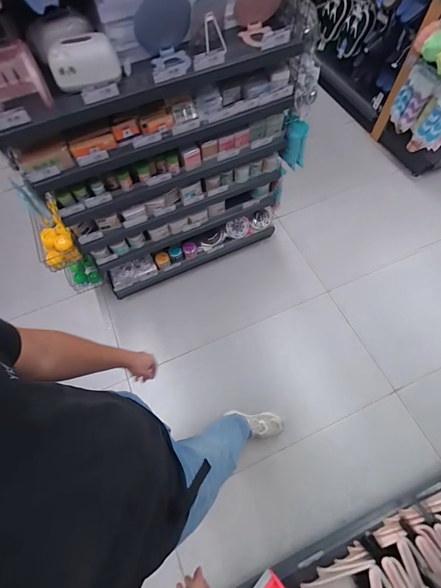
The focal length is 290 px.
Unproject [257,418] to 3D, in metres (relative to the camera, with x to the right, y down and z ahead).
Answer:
(0.169, 0.575, 1.333)

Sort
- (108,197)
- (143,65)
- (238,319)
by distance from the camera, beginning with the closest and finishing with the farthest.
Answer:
(143,65), (108,197), (238,319)

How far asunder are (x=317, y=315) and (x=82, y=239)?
4.233ft

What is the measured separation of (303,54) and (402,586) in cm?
178.0

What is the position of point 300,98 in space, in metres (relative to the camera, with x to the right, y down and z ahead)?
(0.309, -0.760, 1.124)

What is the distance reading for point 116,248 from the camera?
4.761ft

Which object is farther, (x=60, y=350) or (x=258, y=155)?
(x=258, y=155)

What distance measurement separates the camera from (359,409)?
1.451 m

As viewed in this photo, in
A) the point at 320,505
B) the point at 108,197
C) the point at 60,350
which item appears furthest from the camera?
the point at 320,505

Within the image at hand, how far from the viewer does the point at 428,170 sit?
6.665ft

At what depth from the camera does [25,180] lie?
96.1 centimetres

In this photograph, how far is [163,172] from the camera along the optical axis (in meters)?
1.175

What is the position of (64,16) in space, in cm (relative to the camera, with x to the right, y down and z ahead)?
(-48.3, -85.7, 89.3)

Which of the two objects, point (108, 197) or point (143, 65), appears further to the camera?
point (108, 197)

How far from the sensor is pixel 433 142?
70.80 inches

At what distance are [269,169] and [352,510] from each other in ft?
5.222

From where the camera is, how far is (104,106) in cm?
88.1

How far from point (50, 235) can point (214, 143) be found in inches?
31.25

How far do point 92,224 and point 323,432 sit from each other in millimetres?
1498

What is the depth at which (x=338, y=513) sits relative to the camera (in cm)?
125.1

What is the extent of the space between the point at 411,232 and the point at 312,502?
5.949 ft

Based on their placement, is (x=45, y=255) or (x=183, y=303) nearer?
(x=45, y=255)

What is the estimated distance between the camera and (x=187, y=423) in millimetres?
1479
